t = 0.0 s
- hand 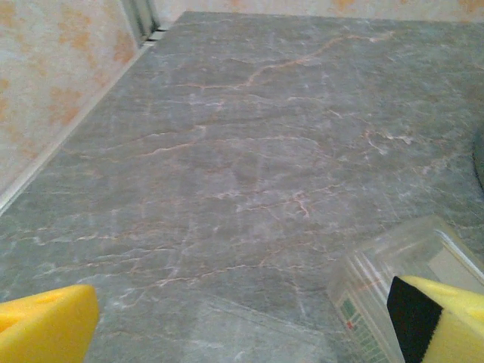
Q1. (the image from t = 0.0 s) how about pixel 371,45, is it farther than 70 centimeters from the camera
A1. no

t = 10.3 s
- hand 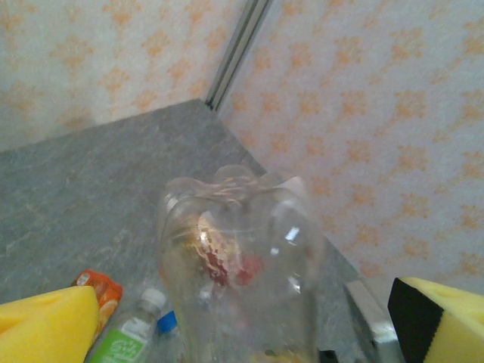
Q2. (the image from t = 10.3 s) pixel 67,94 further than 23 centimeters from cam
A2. yes

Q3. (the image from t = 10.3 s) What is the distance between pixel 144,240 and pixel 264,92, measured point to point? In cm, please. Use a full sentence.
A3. Measured in 3D, the distance from pixel 144,240 to pixel 264,92 is 41.2 centimeters.

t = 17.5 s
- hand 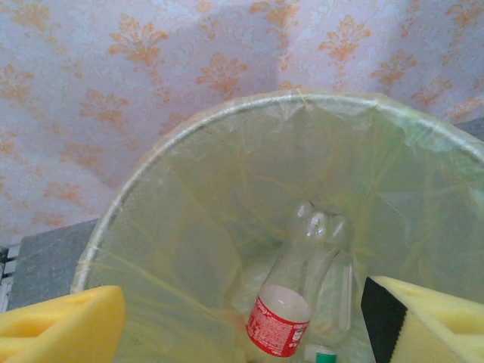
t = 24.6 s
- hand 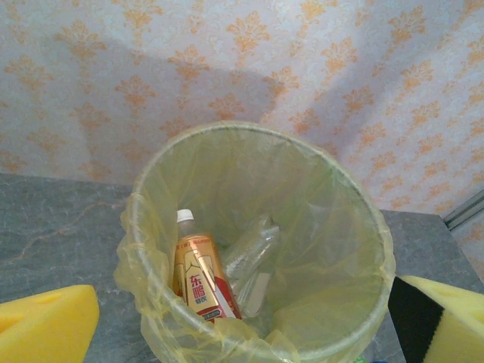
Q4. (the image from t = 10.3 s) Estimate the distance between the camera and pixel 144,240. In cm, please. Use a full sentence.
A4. Seen from the camera, pixel 144,240 lies at a depth of 46.9 centimeters.

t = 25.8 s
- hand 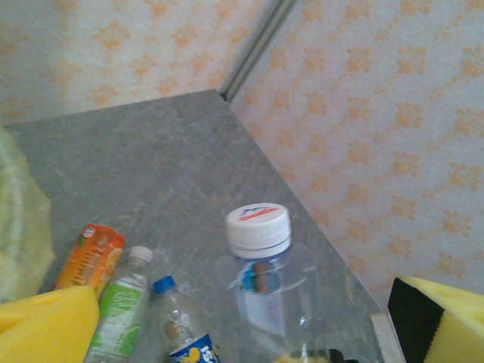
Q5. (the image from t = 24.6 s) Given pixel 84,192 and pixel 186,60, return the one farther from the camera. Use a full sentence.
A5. Depth comparison of pixel 84,192 and pixel 186,60: the farther is pixel 84,192.

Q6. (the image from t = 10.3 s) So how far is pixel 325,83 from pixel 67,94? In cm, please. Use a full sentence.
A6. The distance separating pixel 325,83 and pixel 67,94 is roughly 45.2 centimeters.

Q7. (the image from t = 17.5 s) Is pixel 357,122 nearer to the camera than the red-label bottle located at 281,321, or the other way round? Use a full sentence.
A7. In the comparison between the red-label bottle located at 281,321 and pixel 357,122, the closer to the camera is pixel 357,122.

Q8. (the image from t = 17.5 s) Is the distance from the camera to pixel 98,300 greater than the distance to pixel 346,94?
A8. no

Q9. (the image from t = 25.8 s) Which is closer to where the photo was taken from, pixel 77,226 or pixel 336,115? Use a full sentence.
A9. Depth-wise, of pixel 77,226 and pixel 336,115, the nearer is pixel 77,226.

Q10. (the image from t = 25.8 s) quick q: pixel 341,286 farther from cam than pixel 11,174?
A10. yes

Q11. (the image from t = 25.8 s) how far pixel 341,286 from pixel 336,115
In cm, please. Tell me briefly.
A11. Straight-line distance, pixel 341,286 to pixel 336,115: 36.7 centimeters.

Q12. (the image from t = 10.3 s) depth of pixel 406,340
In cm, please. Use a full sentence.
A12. Looking through the camera, pixel 406,340 is about 8.4 centimeters away.

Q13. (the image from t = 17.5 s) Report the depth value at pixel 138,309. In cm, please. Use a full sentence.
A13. Seen from the camera, pixel 138,309 lies at a depth of 19.9 centimeters.

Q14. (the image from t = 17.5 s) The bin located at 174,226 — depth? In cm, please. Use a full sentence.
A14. The camera is separated from the bin located at 174,226 by 24.7 centimeters.

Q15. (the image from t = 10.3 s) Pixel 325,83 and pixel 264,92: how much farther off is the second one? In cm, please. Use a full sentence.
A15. Depth-wise, pixel 264,92 exceeds pixel 325,83 by 9.6 centimeters.

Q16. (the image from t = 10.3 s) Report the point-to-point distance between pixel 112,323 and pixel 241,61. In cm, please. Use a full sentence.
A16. The real-world distance between pixel 112,323 and pixel 241,61 is approximately 56.2 centimeters.

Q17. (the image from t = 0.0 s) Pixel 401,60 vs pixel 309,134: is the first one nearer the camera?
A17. no

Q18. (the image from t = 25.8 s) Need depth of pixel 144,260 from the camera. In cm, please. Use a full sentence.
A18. Along the camera's viewing axis, pixel 144,260 is 42.7 centimeters out.

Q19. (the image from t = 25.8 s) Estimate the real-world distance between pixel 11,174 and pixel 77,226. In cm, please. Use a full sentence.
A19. Going straight from pixel 11,174 to pixel 77,226 covers 29.8 centimeters.

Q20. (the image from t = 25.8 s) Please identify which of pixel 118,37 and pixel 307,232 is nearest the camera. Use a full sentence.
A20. Between pixel 118,37 and pixel 307,232, the one that comes first in depth is pixel 118,37.

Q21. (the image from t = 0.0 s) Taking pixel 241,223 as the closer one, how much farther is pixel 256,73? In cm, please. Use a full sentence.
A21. The distance from the camera to pixel 256,73 exceeds that to pixel 241,223 by 11.2 centimeters.

